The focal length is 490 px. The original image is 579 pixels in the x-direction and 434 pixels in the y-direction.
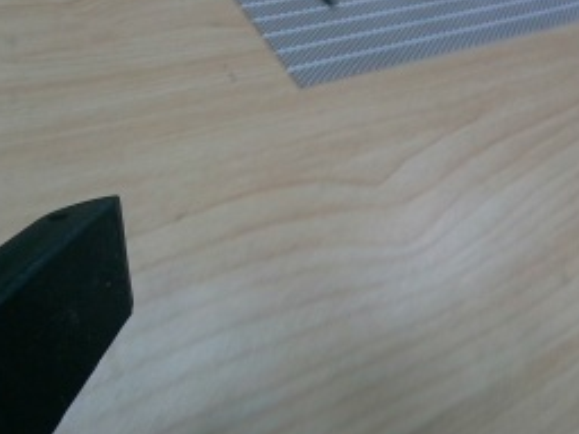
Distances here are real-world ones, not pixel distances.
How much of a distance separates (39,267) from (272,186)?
0.10 metres

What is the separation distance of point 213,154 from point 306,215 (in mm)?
41

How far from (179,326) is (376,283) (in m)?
0.06

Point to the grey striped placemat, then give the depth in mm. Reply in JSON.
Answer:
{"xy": [523, 7], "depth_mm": 247}

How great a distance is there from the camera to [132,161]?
172 mm

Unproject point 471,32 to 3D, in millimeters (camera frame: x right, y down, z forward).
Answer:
(89, -90, 230)

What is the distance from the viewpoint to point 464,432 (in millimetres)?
123

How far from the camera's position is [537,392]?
12.9 centimetres

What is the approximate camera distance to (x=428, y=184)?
0.562ft

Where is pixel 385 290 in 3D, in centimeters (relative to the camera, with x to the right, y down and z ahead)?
(2.9, 2.2, 14.6)

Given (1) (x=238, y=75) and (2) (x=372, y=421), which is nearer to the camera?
(2) (x=372, y=421)

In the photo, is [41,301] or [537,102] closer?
[41,301]

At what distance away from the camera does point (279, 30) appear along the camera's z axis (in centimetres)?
22.2

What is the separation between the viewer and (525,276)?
0.15 metres

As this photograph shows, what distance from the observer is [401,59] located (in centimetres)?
21.4

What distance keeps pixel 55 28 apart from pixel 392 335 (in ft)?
0.62

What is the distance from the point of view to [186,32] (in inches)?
8.57

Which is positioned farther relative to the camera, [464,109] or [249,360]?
[464,109]
